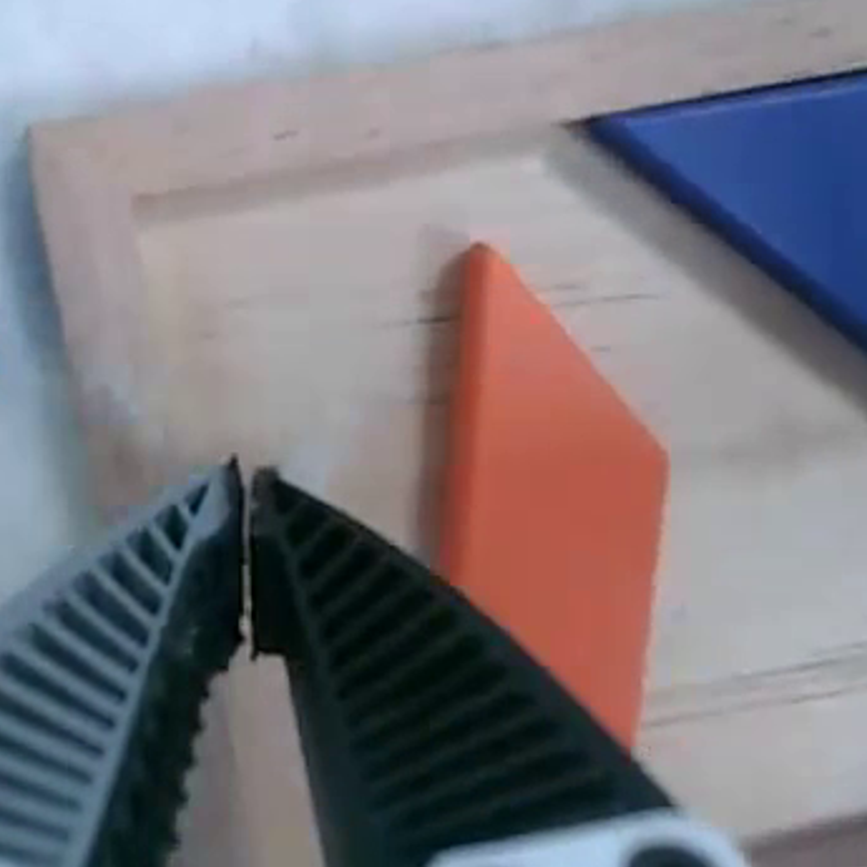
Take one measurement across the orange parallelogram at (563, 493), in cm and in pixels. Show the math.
Physical size ≈ 2.7 cm
Edges: (446, 483), (662, 503)
Size in the image = √((662 − 446)² + (503 − 483)²) = 217 px
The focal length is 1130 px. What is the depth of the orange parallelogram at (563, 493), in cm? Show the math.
Depth = focal length × physical size ÷ size in the image = 1130 × 2.7 ÷ 217 = 14.1 cm
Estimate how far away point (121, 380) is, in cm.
13.5
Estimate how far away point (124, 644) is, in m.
0.094
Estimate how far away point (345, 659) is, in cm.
9.3
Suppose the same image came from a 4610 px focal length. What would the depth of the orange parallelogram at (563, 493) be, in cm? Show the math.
Depth = focal length × physical size ÷ size in the image = 4610 × 2.7 ÷ 217 = 57.4 cm
